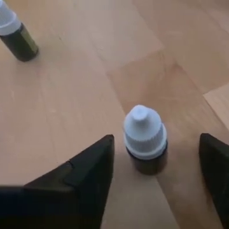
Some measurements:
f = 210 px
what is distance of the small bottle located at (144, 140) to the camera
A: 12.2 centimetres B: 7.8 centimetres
B
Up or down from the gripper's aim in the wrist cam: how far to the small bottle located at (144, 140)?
1.9 centimetres up.
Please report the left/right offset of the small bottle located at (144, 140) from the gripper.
0.8 centimetres to the left.
